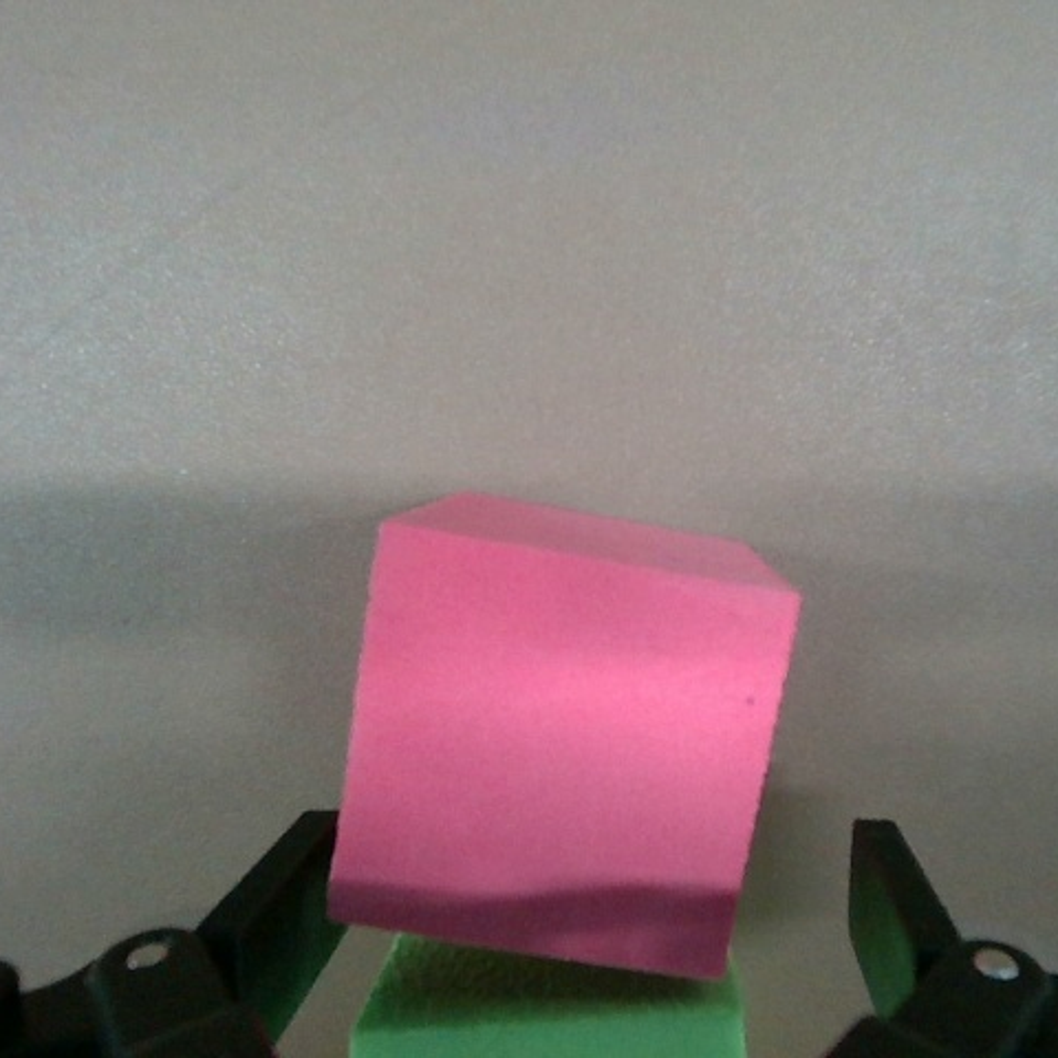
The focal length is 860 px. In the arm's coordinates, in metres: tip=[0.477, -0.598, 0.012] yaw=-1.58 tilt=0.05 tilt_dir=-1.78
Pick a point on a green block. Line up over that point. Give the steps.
Green block: at (549, 1012)
Going straight down, the gripper lands at: (601, 861)
Offset right in the image ≈ -0.008 m
Offset up in the image ≈ -0.005 m
Image right, in the arm's axes = (cos(yaw), sin(yaw)) = (cos(-1.58), sin(-1.58)) = (-0.009, -1.000)
Image up, in the arm's axes = (-sin(yaw), cos(yaw)) = (1.000, -0.009)
Move = offset right · image right + offset up · image up = -0.008 · (-0.009, -1.000) + (-0.005) · (1.000, -0.009) = (-0.005, 0.008) m
Goal = tip + move = (0.477, -0.598) + (-0.005, 0.008) = (0.472, -0.590) m
Distance to move = √((-0.005)² + 0.008²) = 0.009 m
Lined up before moving (within 0.02 m)? 0.009 < 0.02, so yes
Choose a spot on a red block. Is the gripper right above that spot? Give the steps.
Red block: at (563, 748)
Going straight down, the gripper lands at: (601, 861)
Offset right in the image ≈ -0.004 m
Offset up in the image ≈ 0.038 m
Image right, in the arm's axes = (cos(yaw), sin(yaw)) = (cos(-1.58), sin(-1.58)) = (-0.009, -1.000)
Image up, in the arm's axes = (-sin(yaw), cos(yaw)) = (1.000, -0.009)
Move = offset right · image right + offset up · image up = -0.004 · (-0.009, -1.000) + 0.038 · (1.000, -0.009) = (0.038, 0.004) m
Goal = tip + move = (0.477, -0.598) + (0.038, 0.004) = (0.515, -0.594) m
Distance to move = √(0.038² + 0.004²) = 0.038 m
Lined up (within 0.02 m)? 0.038 ≥ 0.02, so no
